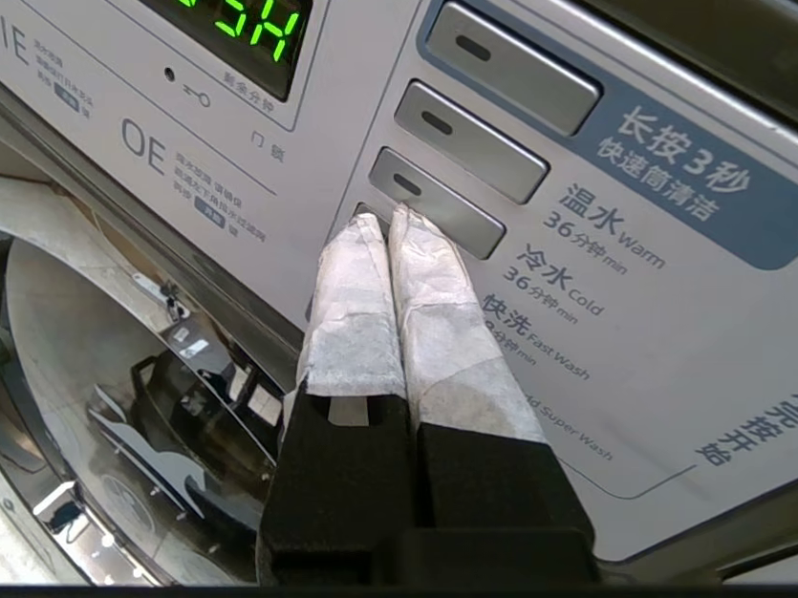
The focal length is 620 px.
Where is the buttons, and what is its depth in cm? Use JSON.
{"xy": [437, 201], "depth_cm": 12.5}
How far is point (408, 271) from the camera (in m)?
0.109
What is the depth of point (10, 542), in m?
0.846
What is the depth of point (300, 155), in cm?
13.8
